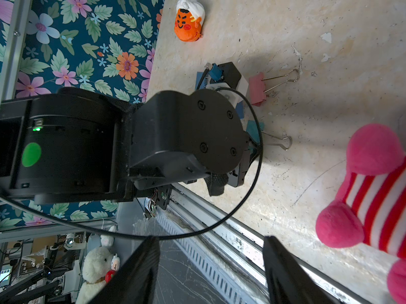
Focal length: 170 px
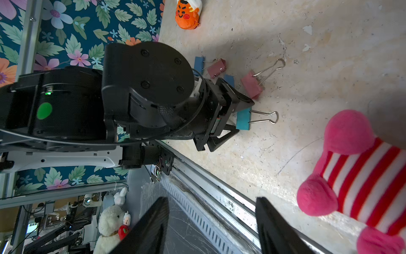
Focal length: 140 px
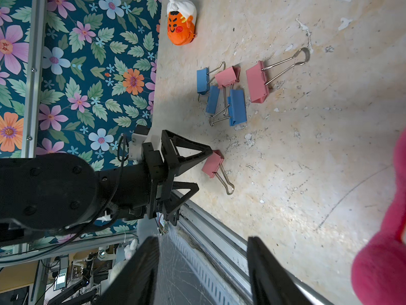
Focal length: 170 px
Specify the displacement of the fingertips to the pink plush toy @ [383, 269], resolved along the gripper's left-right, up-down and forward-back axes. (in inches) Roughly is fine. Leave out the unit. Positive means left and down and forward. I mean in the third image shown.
-4, +0, +0
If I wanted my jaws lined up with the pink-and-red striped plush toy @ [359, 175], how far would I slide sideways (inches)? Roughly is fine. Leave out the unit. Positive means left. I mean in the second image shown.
-6
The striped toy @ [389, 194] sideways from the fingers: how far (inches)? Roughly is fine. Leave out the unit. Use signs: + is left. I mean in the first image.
-6
